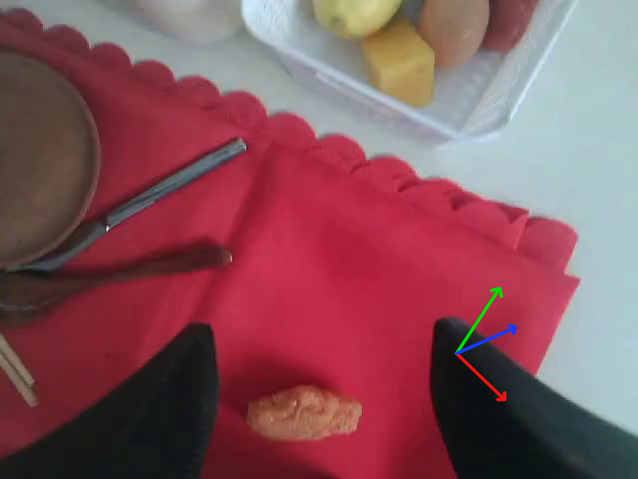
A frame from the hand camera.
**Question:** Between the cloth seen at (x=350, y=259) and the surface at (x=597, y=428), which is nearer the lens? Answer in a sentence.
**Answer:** It looks like the surface at (x=597, y=428) is nearer.

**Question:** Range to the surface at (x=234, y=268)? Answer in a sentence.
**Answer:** I'd say 331 millimeters.

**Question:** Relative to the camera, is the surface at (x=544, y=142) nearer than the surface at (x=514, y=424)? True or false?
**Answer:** false

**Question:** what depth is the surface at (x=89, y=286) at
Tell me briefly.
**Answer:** Approximately 336 millimeters.

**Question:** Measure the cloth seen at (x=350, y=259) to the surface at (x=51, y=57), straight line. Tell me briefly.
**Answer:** approx 252 millimeters

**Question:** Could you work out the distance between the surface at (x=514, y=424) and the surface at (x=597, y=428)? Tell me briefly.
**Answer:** Close to 12 millimeters.

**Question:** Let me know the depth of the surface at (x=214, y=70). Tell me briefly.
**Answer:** Maybe 343 millimeters.

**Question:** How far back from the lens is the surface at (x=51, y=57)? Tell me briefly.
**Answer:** Around 347 millimeters.

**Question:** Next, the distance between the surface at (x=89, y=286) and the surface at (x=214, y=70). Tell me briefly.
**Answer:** About 171 millimeters, straight-line.

